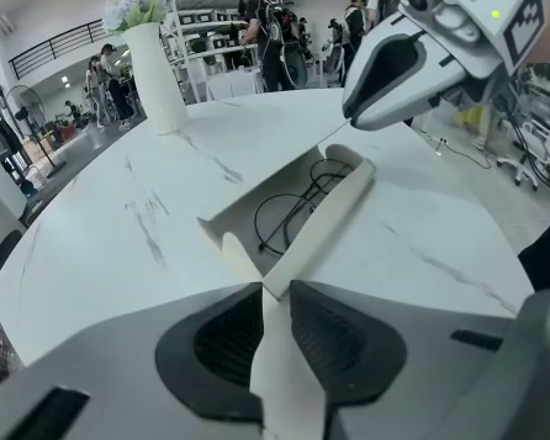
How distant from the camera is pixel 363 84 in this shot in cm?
12.7

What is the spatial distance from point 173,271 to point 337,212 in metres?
0.143

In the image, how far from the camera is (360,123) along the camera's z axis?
0.456 feet

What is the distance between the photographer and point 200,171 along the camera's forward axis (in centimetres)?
23.2

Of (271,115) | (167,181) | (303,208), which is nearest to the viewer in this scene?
(303,208)

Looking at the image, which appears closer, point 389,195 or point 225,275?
point 225,275

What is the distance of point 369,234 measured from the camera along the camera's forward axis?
14.3cm

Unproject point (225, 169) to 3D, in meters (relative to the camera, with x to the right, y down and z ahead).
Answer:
(-0.064, -0.064, 0.227)

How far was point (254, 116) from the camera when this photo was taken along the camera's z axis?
350 mm

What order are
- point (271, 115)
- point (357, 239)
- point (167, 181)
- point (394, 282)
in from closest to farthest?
point (394, 282) → point (357, 239) → point (167, 181) → point (271, 115)

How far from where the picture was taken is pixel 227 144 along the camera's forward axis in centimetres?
27.3

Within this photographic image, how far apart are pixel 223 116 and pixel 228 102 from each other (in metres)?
0.127

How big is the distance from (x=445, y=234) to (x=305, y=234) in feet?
0.411

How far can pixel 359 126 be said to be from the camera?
14.2 cm

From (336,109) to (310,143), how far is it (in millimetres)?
170

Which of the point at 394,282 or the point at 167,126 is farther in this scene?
the point at 167,126

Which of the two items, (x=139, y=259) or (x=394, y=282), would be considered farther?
(x=139, y=259)

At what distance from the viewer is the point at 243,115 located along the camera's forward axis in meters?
0.364

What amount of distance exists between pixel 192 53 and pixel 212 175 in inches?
122.70

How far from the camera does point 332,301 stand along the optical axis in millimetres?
81

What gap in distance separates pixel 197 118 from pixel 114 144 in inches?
10.15

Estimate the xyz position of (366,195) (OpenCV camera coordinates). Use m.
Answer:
(0.091, -0.023, 0.170)

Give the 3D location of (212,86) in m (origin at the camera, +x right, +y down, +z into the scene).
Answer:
(-0.749, -1.558, 1.797)
